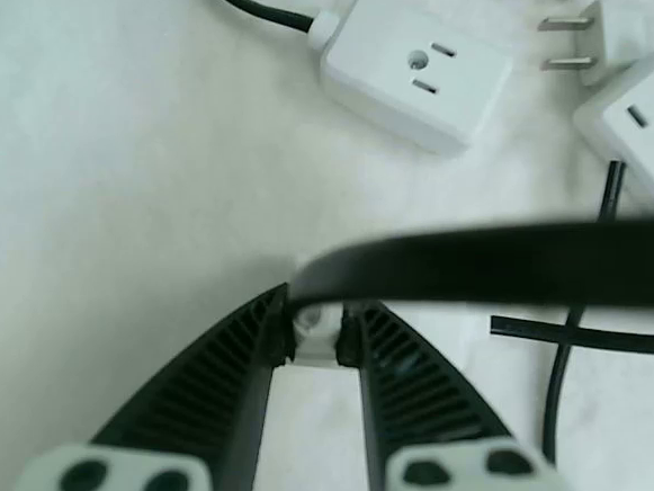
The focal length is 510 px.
> For the log: distance between pixel (x=186, y=59) and pixel (x=256, y=285) in centimetres? No need to be exact.
8 cm
> Pixel (x=253, y=300) and pixel (x=186, y=59): which is further from the camera?
Pixel (x=186, y=59)
> Compute the depth of pixel (x=256, y=285) in camera coordinates. Answer in centimetres. No need to be exact.
16 cm
> How far is pixel (x=446, y=319) from pixel (x=445, y=59) in centimetres? No need to be exact.
8 cm
